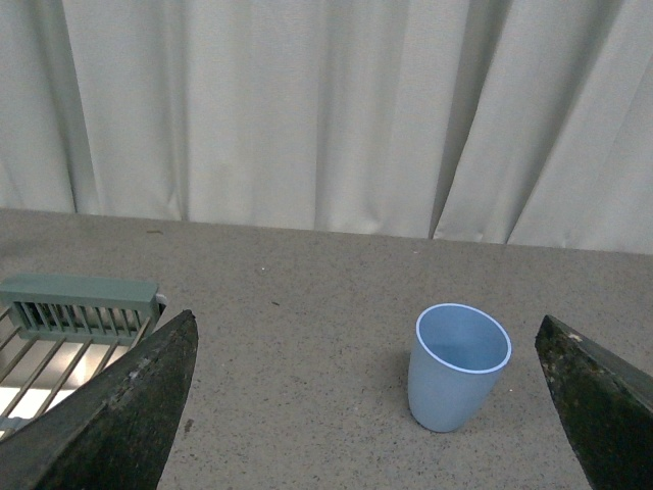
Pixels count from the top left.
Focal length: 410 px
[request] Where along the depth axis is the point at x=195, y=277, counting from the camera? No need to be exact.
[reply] 54 centimeters
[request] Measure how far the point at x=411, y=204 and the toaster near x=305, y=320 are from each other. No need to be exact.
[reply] This photo doesn't show any toaster.
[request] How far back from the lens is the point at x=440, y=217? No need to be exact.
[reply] 64 centimeters
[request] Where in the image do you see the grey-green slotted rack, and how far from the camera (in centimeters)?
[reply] x=77, y=306, 48 centimeters
